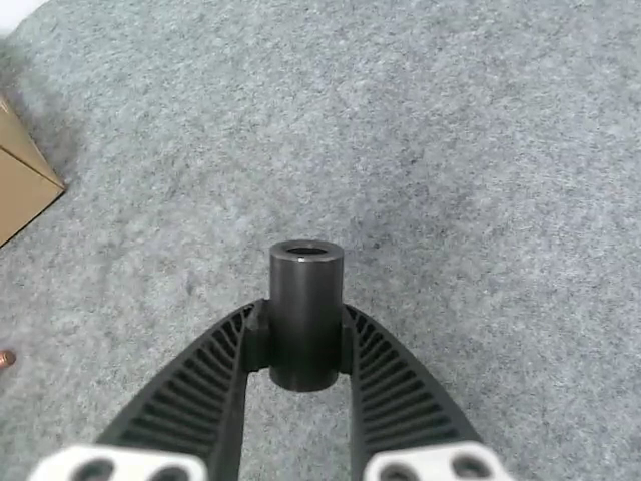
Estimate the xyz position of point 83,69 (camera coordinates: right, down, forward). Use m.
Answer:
(-0.181, -0.128, 0.356)

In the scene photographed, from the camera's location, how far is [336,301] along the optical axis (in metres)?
0.12

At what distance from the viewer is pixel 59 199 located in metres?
0.30

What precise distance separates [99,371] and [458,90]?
25.8cm

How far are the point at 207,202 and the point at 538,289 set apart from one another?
18.7cm

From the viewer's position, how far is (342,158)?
26.9cm

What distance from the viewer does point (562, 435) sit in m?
0.19

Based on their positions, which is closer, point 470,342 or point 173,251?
point 470,342

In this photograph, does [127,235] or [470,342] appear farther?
[127,235]

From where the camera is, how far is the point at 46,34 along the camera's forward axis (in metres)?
0.39

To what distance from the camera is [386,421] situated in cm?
8.7

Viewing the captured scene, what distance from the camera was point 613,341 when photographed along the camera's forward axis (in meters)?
0.20

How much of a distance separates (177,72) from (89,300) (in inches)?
6.72

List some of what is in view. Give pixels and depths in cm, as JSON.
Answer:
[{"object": "upright black cylindrical sleeve", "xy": [305, 286], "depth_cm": 11.9}]

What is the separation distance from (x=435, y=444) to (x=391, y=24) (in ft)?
0.94

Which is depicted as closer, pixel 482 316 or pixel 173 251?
pixel 482 316

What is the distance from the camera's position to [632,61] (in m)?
0.26

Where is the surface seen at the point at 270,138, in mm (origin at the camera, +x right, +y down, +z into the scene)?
(-29, -60, 287)
